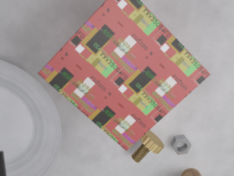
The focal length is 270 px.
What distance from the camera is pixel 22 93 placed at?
39.5cm

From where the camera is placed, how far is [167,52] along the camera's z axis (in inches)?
11.62

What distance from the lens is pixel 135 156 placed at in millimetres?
410

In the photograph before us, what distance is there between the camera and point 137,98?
1.022ft

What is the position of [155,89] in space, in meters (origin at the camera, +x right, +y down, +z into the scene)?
(0.043, 0.002, 0.308)

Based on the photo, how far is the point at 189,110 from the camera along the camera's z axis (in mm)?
414

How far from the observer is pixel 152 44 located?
0.960ft

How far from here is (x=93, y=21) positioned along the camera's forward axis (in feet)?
0.933

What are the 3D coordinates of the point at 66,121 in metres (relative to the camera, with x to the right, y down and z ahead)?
(-0.076, 0.050, 0.418)

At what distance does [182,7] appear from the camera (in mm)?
367
